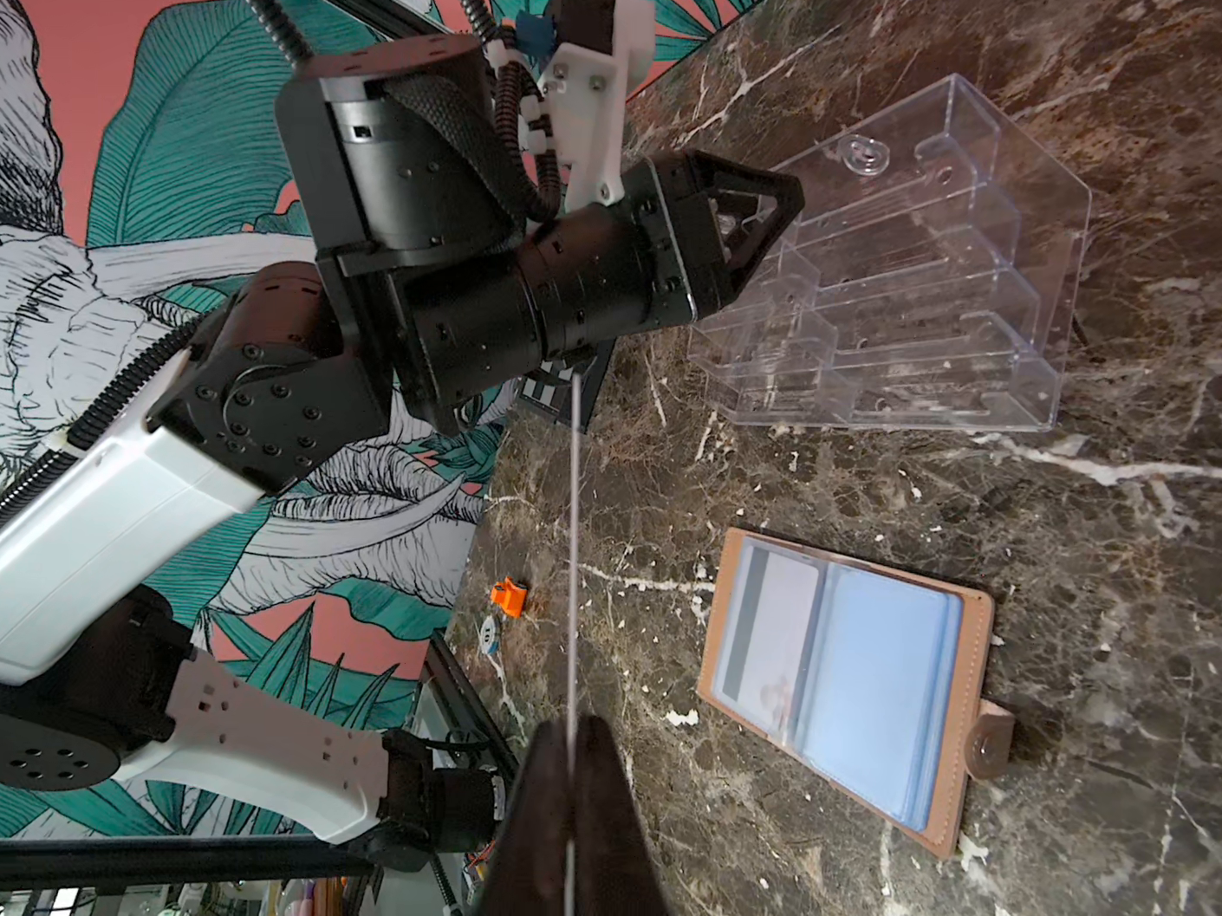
How wide is the pale blue card from the gripper's point of view in millimeters?
Answer: ~64 millimetres
How far back from the lens is the pale blue card in millimeters?
Answer: ~279 millimetres
